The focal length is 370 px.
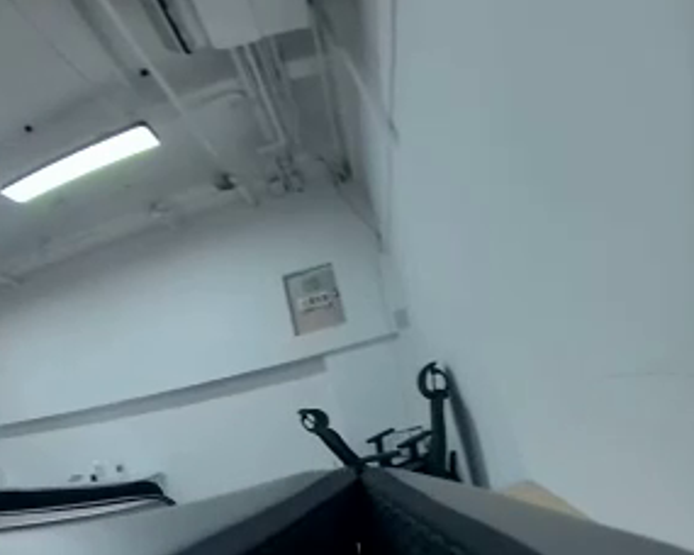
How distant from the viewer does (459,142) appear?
2.725 feet

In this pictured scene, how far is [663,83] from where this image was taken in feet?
0.844

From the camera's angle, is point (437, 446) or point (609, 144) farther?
point (437, 446)

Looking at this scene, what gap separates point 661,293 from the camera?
33.6 centimetres

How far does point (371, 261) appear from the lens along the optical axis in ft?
10.060

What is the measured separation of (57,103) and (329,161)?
2096mm

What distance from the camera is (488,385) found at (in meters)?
1.103

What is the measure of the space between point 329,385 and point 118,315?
6.840 feet

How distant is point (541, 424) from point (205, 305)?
2.900 meters

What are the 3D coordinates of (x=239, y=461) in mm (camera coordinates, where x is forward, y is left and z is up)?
(2832, 910, -1533)

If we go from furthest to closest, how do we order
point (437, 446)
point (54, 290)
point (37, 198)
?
point (54, 290), point (37, 198), point (437, 446)

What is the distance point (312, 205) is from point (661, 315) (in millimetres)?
3058

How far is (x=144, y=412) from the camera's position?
2.988m

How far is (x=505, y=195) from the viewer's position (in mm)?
675

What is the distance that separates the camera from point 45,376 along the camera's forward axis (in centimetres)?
307.4

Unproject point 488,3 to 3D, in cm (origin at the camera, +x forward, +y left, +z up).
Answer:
(50.0, -22.5, 45.0)

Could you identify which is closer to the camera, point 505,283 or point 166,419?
point 505,283

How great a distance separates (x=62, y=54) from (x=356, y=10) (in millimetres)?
1693

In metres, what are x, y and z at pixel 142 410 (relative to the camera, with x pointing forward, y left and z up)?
(2.994, 1.858, -1.184)

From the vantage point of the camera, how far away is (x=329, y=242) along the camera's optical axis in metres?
3.148

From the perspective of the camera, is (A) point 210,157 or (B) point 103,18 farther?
(A) point 210,157

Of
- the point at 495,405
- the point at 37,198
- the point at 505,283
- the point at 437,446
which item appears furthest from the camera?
the point at 37,198

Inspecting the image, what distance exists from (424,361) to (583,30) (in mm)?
2128
